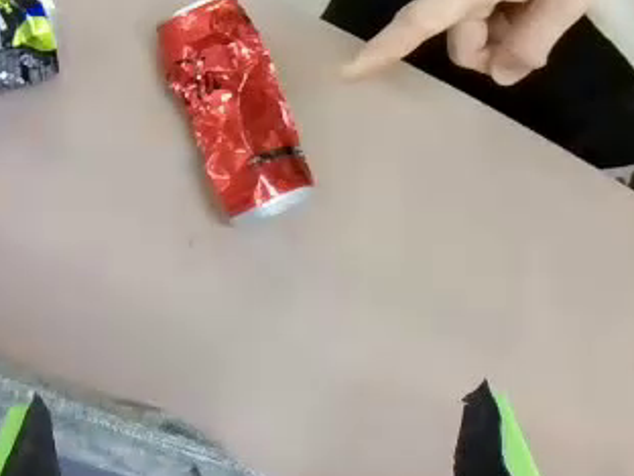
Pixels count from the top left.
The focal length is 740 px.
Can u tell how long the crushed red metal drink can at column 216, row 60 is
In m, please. 0.123 m.
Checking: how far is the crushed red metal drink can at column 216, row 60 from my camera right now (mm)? 401 mm.
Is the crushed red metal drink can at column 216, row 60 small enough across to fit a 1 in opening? No.
